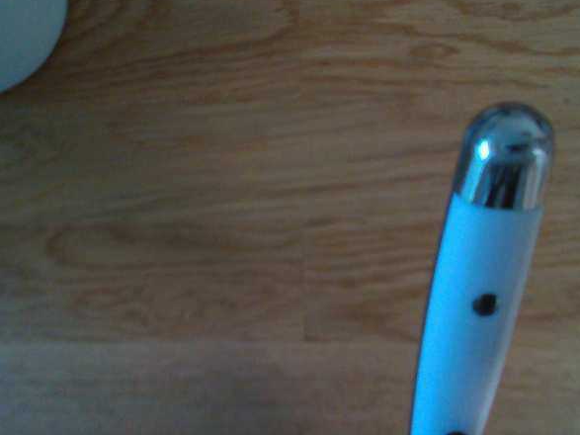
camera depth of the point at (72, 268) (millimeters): 233
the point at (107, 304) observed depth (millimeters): 234
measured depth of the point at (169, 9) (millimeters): 229
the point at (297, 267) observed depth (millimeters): 225
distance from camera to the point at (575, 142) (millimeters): 220
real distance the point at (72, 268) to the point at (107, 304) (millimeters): 19
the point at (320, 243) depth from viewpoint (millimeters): 225
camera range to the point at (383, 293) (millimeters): 223
